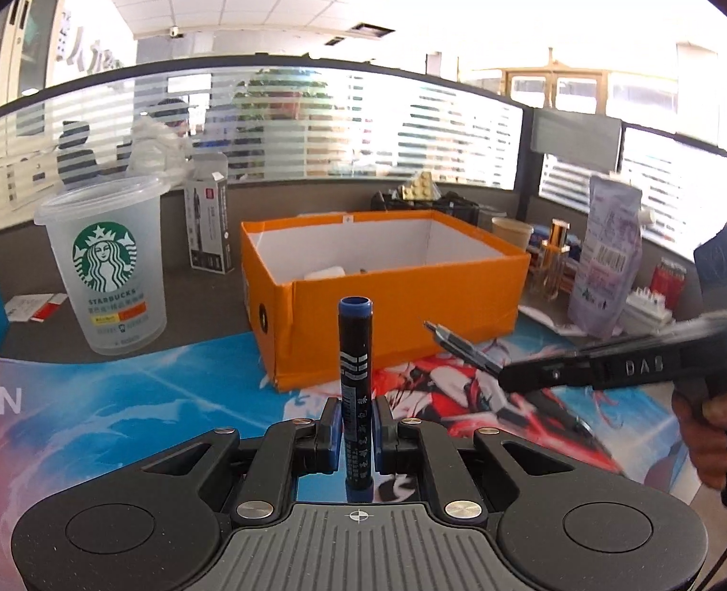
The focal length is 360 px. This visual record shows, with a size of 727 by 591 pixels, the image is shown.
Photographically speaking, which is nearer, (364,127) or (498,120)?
(364,127)

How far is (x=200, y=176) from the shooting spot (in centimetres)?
47.7

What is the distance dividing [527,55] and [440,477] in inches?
215.76

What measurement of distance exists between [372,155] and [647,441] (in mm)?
606

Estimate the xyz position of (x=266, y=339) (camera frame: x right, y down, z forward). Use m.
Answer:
(-0.085, 0.038, 0.303)

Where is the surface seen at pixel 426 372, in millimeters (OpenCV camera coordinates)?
(63, 76, 342)

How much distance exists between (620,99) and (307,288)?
4.581 metres

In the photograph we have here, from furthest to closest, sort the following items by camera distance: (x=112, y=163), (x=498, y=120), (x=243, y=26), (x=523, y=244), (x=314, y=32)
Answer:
(x=314, y=32), (x=243, y=26), (x=498, y=120), (x=523, y=244), (x=112, y=163)

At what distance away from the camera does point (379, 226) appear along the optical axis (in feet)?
1.619

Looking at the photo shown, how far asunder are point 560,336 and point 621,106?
14.082 feet

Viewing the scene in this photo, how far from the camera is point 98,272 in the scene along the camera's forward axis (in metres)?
0.276

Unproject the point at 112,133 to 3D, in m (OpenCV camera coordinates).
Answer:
(-0.394, -0.264, 0.415)

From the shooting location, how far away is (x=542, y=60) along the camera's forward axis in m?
3.571

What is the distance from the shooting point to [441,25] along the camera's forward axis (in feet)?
11.797

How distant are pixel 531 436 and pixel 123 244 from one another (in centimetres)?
41.6

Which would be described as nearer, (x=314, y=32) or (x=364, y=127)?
(x=364, y=127)

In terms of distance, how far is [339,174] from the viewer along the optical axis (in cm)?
61.3

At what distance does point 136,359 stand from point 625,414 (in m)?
0.522

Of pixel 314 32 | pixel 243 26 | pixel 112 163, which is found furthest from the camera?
pixel 314 32

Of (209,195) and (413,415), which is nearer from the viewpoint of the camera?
(413,415)

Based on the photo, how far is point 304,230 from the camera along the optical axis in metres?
0.448

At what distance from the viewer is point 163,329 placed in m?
0.376

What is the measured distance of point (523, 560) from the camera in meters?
0.041
